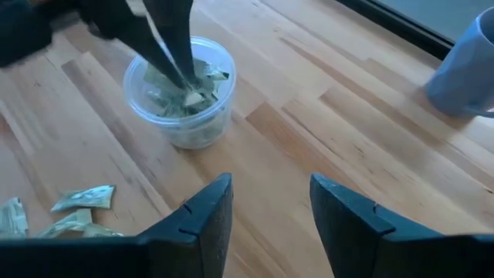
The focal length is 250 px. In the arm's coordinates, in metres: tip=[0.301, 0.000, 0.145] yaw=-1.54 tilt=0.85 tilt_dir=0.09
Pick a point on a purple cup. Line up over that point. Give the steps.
Purple cup: at (467, 69)
Where the gripper would land: (271, 234)
Offset right in the picture ≈ 0.213 m
Offset up in the picture ≈ 0.156 m
Picture right, in the arm's axes = (cos(yaw), sin(yaw)) = (cos(-1.54), sin(-1.54)) = (0.031, -1.000)
Picture up, in the arm's axes = (-sin(yaw), cos(yaw)) = (1.000, 0.031)
Move = offset right * picture right + offset up * picture up = 0.213 * (0.031, -1.000) + 0.156 * (1.000, 0.031) = (0.163, -0.208) m
Target = tip + move = (0.301, 0.000) + (0.163, -0.208) = (0.464, -0.208) m
Distance to move = sqrt(0.163^2 + (-0.208)^2) = 0.264 m
Lined up before the move (within 0.02 m)? 0.264 >= 0.02, so no
